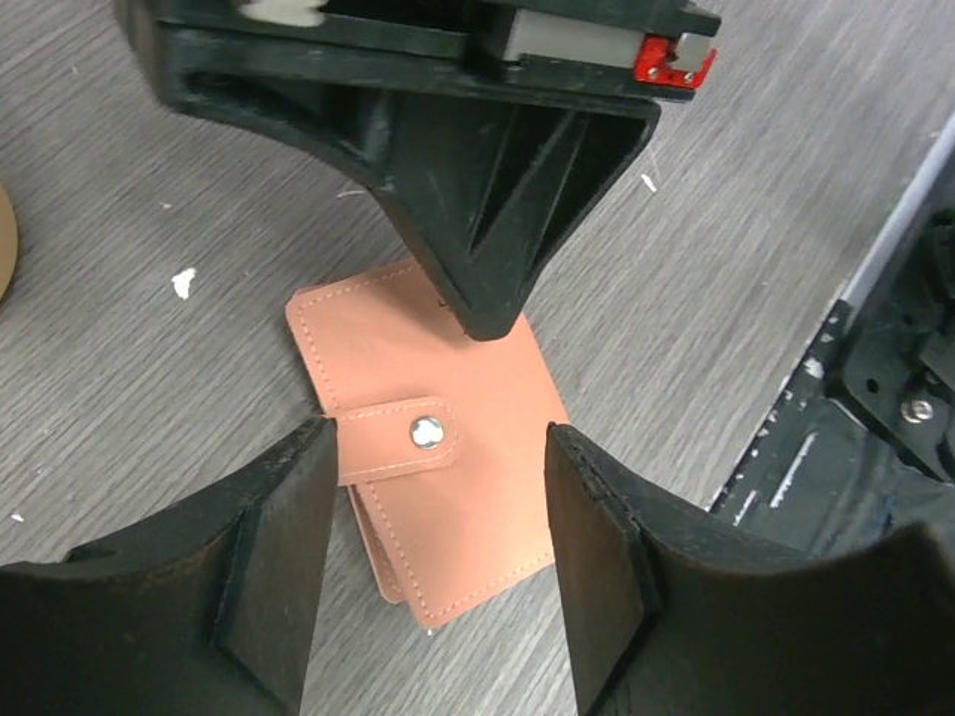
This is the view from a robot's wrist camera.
[INFO] the card holder at x=439, y=402 camera range: 8 inches
